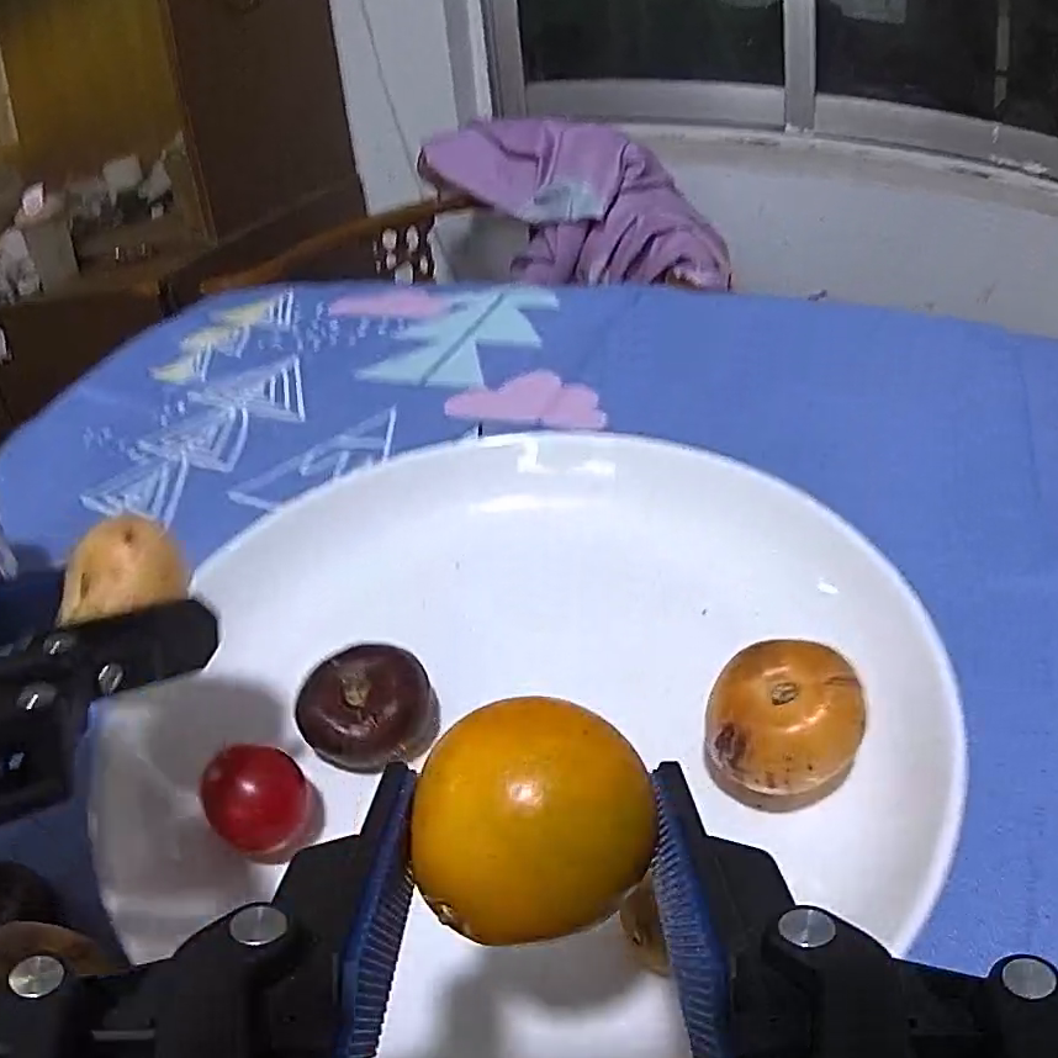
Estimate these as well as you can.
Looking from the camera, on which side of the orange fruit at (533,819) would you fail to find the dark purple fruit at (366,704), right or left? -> Right.
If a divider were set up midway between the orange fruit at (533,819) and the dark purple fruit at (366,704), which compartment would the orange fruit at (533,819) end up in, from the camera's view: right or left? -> Right.
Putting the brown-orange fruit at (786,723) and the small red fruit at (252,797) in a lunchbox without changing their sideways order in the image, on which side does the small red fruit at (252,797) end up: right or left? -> Left.
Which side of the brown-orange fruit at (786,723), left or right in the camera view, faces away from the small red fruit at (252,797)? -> Right.
